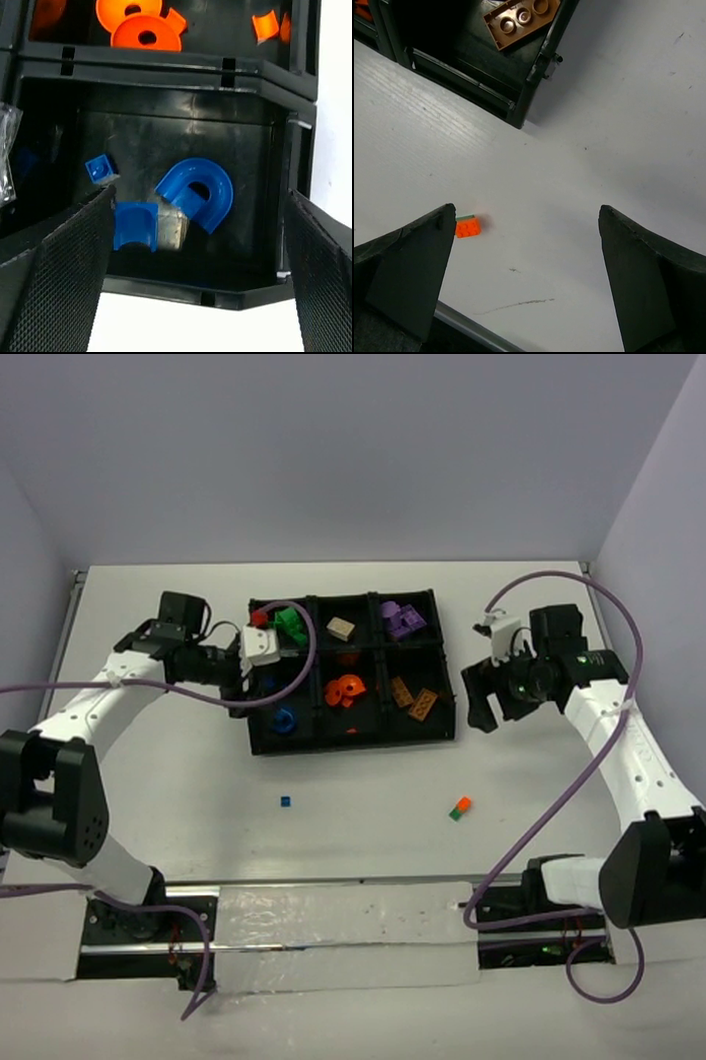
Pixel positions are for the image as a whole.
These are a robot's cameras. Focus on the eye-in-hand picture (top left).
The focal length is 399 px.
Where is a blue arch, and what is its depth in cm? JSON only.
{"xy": [195, 193], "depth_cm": 26.3}
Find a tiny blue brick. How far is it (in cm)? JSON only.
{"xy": [102, 168], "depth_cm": 27.9}
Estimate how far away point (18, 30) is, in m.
0.218
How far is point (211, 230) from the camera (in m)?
0.266
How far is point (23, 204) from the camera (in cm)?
23.0
